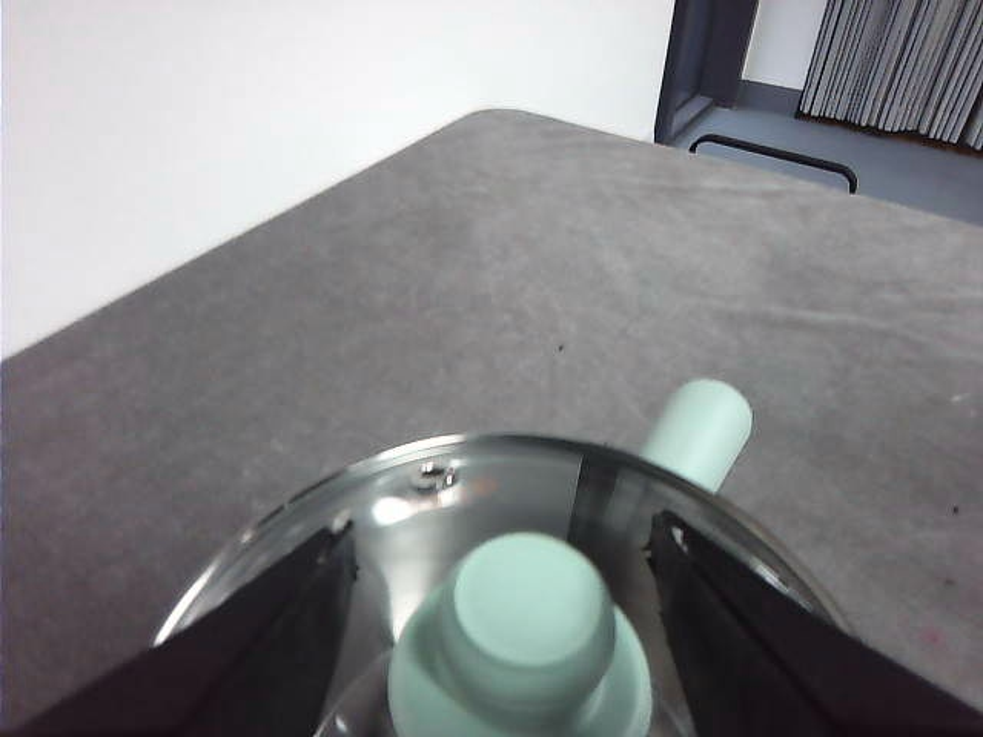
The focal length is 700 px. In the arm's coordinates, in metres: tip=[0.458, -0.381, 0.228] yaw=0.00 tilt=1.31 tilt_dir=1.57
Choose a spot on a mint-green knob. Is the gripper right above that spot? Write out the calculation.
Mint-green knob: pixel (519, 648)
Spot straight below the gripper: (509, 560)
Gap right in the picture ≈ 0.001 m
Gap up in the picture ≈ -0.016 m
Picture right, in the arm's axes = (cos(yaw), sin(yaw)) = (cos(0.00), sin(0.00)) = (1.000, 0.000)
Picture up, in the arm's axes = (-sin(yaw), cos(yaw)) = (0.000, 1.000)
Move = gap right × picture right + gap up × picture up = 0.001 × (1.000, 0.000) + (-0.016) × (0.000, 1.000) = (0.001, -0.016) m
Goal = tip + move = (0.458, -0.381) + (0.001, -0.016) = (0.459, -0.397) m
Distance to move = √(0.001² + (-0.016)²) = 0.016 m
Lined up (within 0.02 m)? 0.016 < 0.02, so yes
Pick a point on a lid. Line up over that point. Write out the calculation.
Lid: pixel (427, 499)
Spot straight below the gripper: (509, 560)
Gap right in the picture ≈ -0.024 m
Gap up in the picture ≈ 0.057 m
Picture right, in the arm's axes = (cos(yaw), sin(yaw)) = (cos(0.00), sin(0.00)) = (1.000, 0.000)
Picture up, in the arm's axes = (-sin(yaw), cos(yaw)) = (0.000, 1.000)
Move = gap right × picture right + gap up × picture up = -0.024 × (1.000, 0.000) + 0.057 × (0.000, 1.000) = (-0.024, 0.057) m
Goal = tip + move = (0.458, -0.381) + (-0.024, 0.057) = (0.434, -0.324) m
Distance to move = √((-0.024)² + 0.057²) = 0.062 m
Already lined up (within 0.02 m)? 0.062 ≥ 0.02, so no
